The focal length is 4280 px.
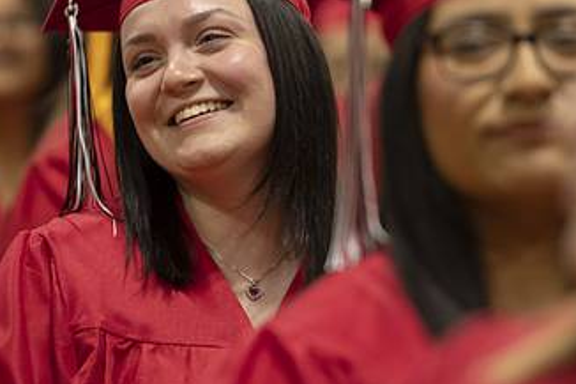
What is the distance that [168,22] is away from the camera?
283 inches

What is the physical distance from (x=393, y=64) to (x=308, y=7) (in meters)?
1.90

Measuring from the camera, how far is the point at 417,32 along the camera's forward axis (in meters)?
5.71

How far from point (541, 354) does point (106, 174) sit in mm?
3586

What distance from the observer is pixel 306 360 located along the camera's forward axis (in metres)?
5.41

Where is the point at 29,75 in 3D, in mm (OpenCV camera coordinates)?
(-712, -321, 11772)

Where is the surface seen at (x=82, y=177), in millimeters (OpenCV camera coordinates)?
(-362, -25, 7523)

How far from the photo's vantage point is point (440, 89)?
5.52 m

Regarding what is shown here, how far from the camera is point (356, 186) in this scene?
238 inches

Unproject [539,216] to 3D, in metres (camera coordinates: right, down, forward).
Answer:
(0.32, 0.03, 5.52)

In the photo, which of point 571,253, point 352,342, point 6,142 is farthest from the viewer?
point 6,142

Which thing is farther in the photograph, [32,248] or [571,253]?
[32,248]

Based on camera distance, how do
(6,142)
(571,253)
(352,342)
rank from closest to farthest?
1. (571,253)
2. (352,342)
3. (6,142)

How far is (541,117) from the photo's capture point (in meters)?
5.49

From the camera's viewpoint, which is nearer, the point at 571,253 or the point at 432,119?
the point at 571,253

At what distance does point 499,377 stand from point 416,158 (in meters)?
1.15

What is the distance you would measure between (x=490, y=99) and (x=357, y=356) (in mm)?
374

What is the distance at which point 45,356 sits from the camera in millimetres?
6938

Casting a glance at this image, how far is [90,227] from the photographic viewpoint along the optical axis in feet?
23.6

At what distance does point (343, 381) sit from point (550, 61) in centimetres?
54

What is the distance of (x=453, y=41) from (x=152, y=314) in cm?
145

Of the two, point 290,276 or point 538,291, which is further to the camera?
point 290,276

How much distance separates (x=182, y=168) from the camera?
7081mm
